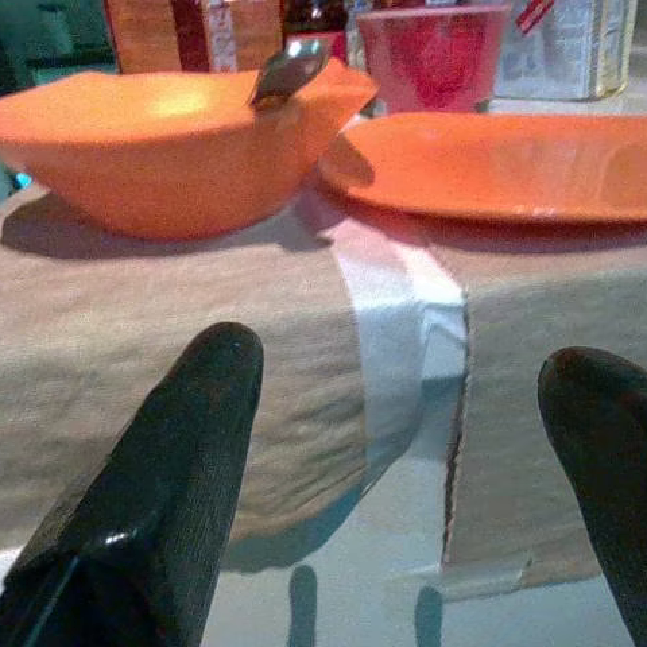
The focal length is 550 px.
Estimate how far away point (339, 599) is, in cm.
31.2
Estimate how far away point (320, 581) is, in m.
0.30
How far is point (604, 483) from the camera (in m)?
0.08
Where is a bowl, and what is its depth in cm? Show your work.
Pixel: (430, 57)
Edge pixels: (367, 63), (498, 56)
Size in the image = √((498 − 367)² + (63 − 56)²) = 131 px
Actual size ≈ 10.8 cm
Distance from the camera = focal length × actual size / size in the image = 550 × 10.8 / 131 = 45.3 cm
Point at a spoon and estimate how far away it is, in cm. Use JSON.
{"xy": [298, 64], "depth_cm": 16.3}
